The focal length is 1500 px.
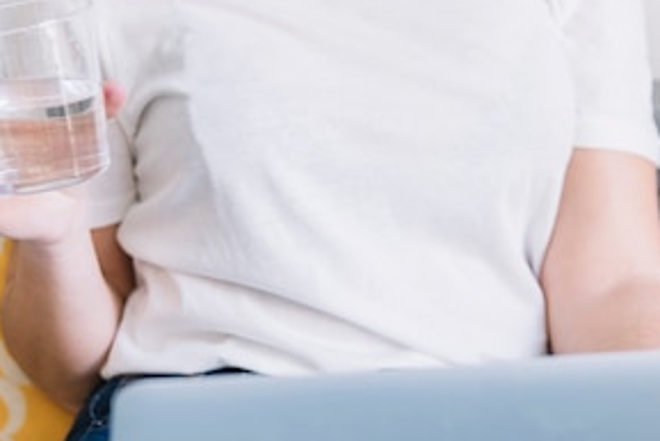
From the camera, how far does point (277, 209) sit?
1.20 m

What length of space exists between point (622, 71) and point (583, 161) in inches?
3.4

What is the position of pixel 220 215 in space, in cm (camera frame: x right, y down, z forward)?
(-9, 0, 120)

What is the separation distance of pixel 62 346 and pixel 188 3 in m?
0.30

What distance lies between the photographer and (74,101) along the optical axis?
96 cm

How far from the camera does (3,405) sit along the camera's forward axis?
1375 millimetres

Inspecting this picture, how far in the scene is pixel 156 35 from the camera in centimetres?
124

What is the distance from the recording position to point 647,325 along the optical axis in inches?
47.7

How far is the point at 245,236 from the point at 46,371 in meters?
0.23

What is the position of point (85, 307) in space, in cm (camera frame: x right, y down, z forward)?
(-20, 7, 121)

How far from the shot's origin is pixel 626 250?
127 cm

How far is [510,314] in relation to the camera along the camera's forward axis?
126 centimetres

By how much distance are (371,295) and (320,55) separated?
0.66 ft

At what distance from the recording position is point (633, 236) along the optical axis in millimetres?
1278

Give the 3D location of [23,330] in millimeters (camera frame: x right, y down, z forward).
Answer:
(-258, 93, 1252)

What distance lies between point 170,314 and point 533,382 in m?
0.49

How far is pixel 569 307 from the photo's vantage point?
4.14 feet

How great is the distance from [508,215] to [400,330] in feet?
0.44
